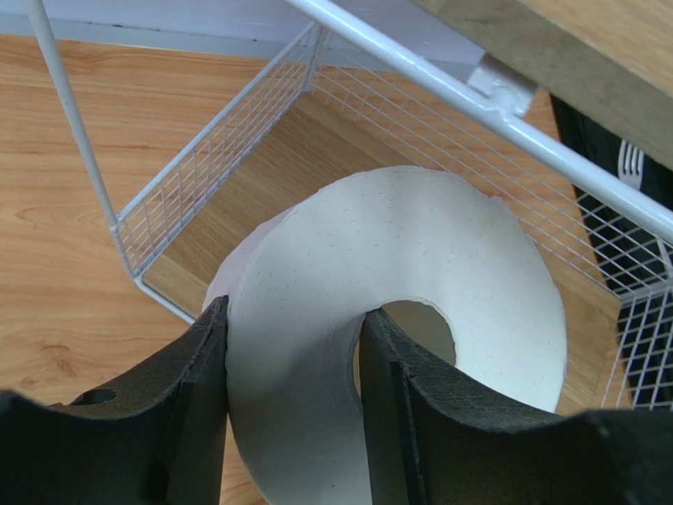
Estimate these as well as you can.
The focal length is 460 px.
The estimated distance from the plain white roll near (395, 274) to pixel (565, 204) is 316 mm.
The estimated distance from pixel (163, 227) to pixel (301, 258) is 198 mm.
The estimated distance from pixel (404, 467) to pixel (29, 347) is 247 mm.
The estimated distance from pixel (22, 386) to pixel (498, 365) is 247 mm.
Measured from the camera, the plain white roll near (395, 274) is 133 mm away.
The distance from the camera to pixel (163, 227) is 292 mm.
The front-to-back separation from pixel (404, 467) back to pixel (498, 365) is 56 mm.
